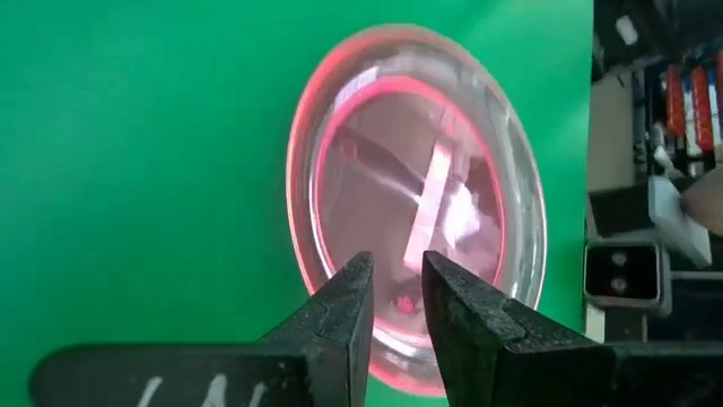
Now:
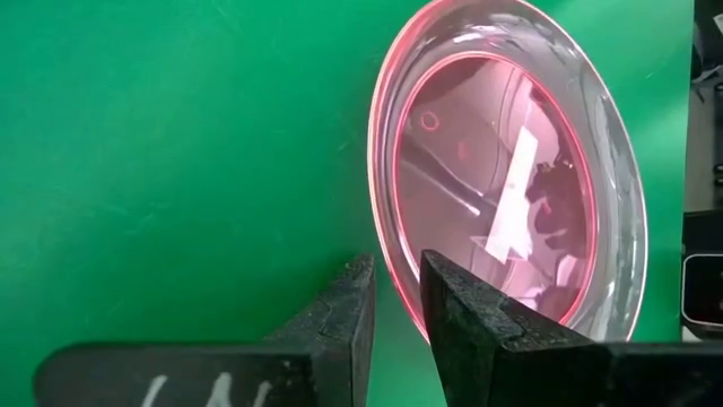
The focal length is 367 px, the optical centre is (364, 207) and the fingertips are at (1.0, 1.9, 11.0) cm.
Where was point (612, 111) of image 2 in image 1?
[516, 132]
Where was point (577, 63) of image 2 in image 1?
[482, 90]
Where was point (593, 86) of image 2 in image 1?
[498, 109]
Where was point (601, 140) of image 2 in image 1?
[508, 159]
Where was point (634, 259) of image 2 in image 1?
[534, 260]
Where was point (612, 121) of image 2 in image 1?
[517, 143]
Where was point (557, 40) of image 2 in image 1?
[468, 69]
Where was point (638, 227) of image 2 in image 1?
[538, 233]
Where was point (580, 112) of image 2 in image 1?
[488, 131]
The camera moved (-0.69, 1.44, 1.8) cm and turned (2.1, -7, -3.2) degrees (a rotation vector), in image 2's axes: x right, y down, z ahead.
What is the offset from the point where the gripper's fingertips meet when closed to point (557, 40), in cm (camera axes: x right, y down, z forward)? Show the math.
Same point in image 1: (468, 69)
Lens distortion: small
Corrected for the turn = (468, 69) rotated by (-2.1, 7, 3.2) degrees = (524, 86)
Disparity in y = 86 - 40 = 46 px
Pixels from centre = 86 - 207 = -121 px
Depth = (focal length * move down - pixels from centre * move ahead) / disparity = (367 * 1.44 - (-121) * 1.8) / 46 = (528.48 - (-217.8)) / 46 = 746.28 / 46 = 16.2 cm
Right of the camera ~ 8.6 cm
Down from the camera ~ -7.5 cm
Offset = (right, down, depth) - fingertips = (8.6, -7.5, 16.2) - (1.0, 1.9, 11.0) = (7.6, -9.4, 5.2) cm
Is that point where the fingertips would close? no
